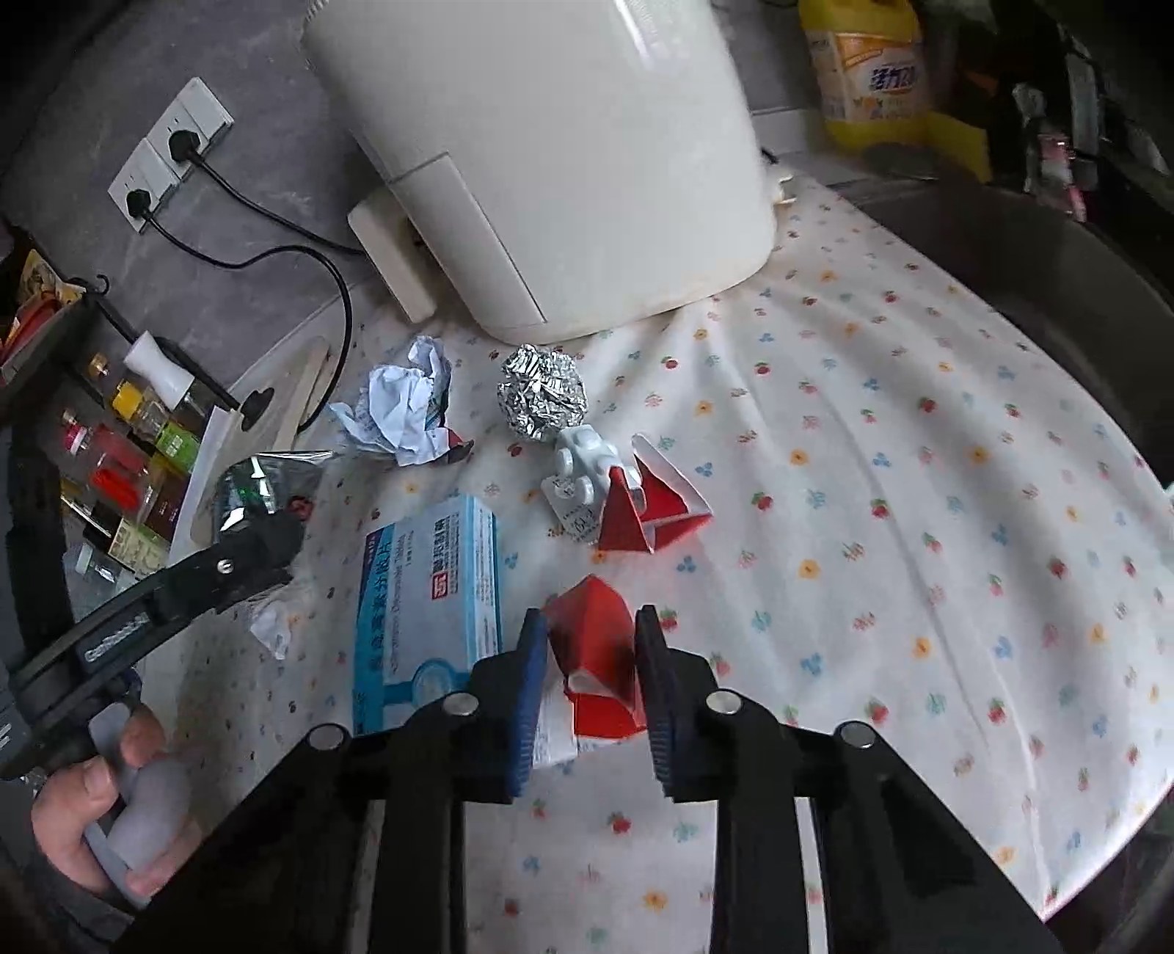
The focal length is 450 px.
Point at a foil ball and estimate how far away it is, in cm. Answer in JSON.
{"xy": [542, 393], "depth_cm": 19.2}
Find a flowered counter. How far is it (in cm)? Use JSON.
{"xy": [917, 514], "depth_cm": 13.3}
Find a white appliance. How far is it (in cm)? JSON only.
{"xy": [558, 161], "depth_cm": 15.8}
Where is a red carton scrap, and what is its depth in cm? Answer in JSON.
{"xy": [593, 660], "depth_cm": 10.8}
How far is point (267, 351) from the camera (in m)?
0.429
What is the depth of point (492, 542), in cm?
19.4
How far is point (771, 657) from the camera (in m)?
0.133
